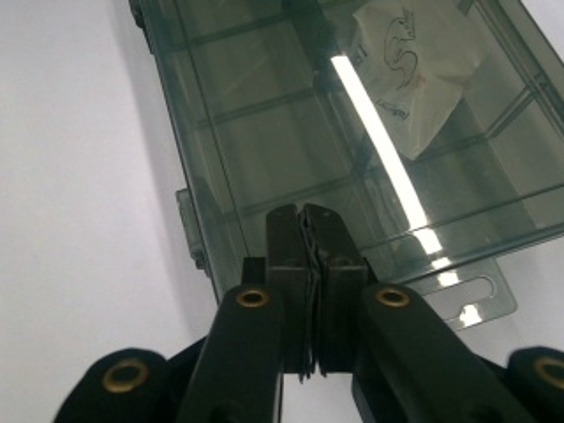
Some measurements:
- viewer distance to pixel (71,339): 15 centimetres
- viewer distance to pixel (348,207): 17 centimetres
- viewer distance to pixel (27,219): 17 centimetres
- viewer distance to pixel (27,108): 19 centimetres
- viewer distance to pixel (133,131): 18 centimetres
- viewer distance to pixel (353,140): 18 centimetres
